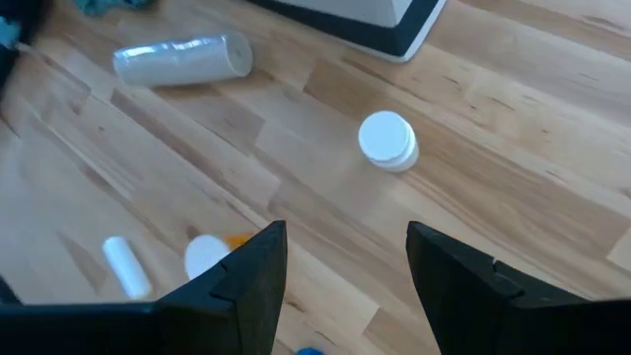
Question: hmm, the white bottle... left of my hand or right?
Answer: right

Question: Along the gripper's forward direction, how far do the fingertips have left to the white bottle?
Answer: about 12.5 centimeters

